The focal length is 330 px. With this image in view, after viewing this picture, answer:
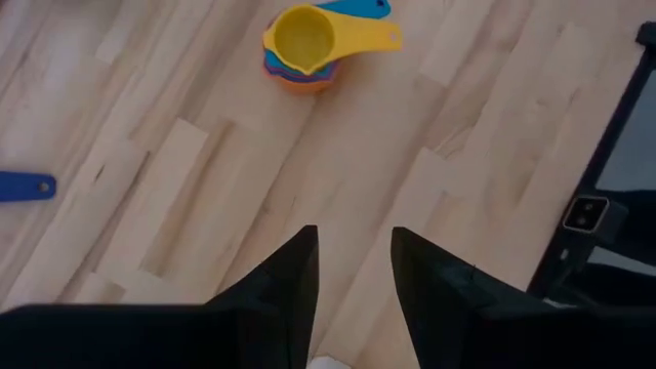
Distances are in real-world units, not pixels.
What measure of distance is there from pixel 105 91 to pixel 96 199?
12.6cm

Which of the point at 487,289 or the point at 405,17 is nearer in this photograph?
the point at 487,289

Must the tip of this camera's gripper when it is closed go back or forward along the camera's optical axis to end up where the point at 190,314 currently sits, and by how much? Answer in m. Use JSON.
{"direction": "back", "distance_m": 0.075}

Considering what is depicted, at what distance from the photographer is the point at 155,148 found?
1.270 ft

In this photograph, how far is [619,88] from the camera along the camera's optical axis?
0.413 metres

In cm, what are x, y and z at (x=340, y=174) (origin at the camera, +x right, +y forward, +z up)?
(1.2, 39.7, 1.6)

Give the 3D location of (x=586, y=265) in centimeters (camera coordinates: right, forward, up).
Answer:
(29.0, 37.1, -8.8)

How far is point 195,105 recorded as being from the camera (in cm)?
38.9

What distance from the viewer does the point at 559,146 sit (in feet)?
1.342

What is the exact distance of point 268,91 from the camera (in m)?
0.393

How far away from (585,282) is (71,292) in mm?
595

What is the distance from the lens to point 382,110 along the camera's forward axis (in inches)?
15.72

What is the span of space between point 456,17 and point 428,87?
9.4 cm

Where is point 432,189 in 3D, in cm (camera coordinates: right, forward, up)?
(12.3, 40.1, -0.2)

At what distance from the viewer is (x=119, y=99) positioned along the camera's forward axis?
1.265 feet

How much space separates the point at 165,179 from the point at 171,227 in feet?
0.183

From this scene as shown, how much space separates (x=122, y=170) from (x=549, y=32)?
546 mm

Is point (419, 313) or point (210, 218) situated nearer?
point (419, 313)

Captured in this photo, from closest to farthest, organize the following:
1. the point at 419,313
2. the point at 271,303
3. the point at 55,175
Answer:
the point at 271,303 → the point at 419,313 → the point at 55,175

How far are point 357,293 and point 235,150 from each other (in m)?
0.224

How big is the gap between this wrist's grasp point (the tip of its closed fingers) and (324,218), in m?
0.287

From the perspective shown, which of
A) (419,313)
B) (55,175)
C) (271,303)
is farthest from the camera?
(55,175)

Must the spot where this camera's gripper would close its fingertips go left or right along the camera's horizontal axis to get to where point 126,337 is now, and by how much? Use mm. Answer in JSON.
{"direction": "left", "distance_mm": 32}

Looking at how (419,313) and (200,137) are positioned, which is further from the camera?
(200,137)

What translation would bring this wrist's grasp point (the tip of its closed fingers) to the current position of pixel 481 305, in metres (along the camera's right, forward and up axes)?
(0.018, -0.049, -0.003)

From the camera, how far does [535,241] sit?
407 millimetres

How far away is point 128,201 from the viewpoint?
0.385 metres
